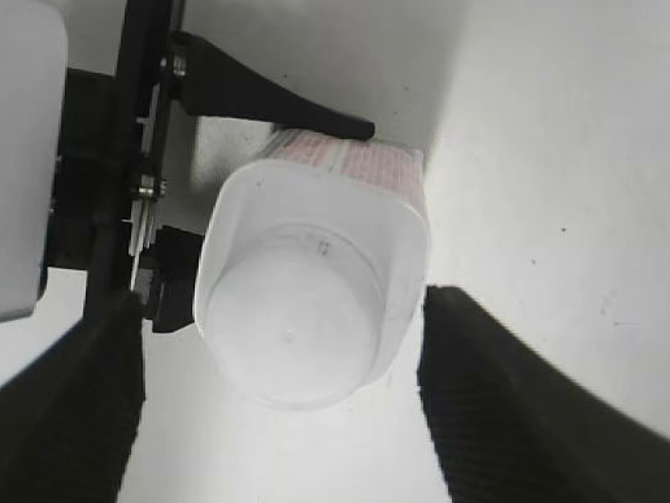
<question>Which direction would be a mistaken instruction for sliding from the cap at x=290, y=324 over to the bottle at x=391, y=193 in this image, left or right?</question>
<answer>left</answer>
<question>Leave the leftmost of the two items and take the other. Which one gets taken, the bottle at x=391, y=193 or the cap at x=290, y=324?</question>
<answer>the bottle</answer>
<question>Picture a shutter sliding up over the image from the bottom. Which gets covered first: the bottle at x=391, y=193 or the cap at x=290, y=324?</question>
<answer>the cap</answer>
